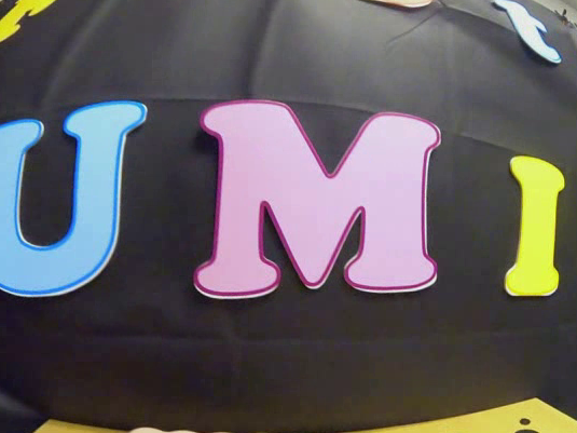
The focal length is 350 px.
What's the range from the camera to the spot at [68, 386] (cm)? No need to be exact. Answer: It's roughly 43 centimeters from the lens.
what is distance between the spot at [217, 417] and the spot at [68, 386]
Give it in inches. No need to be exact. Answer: Around 11 inches.
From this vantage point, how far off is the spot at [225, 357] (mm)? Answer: That's 464 millimeters.
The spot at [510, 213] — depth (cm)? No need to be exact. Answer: Roughly 54 centimeters.
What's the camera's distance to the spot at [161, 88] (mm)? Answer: Maybe 499 millimeters.
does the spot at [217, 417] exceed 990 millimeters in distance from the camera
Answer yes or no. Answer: no
